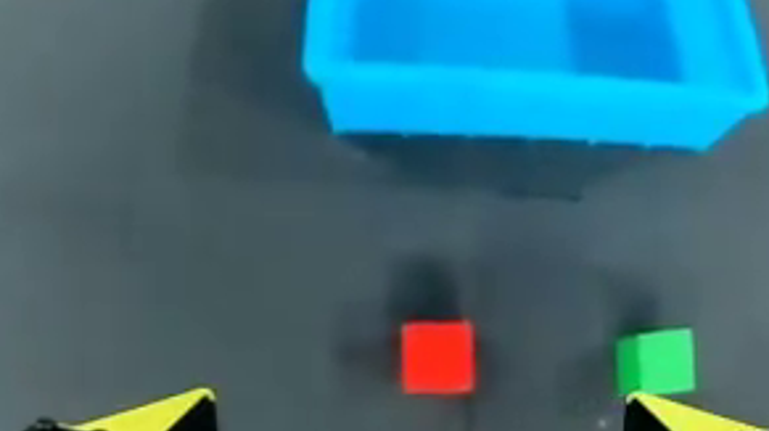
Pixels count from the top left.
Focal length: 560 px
### If a spotlight crossed the photo starting at the right edge, would it light the green cube seen at (x=656, y=360) before or after lighting the centre?
before

### In the picture, if the small red cube seen at (x=439, y=366) slid a little to the right, would the sideways gap between the small red cube seen at (x=439, y=366) and the green cube seen at (x=656, y=360) widen?
no

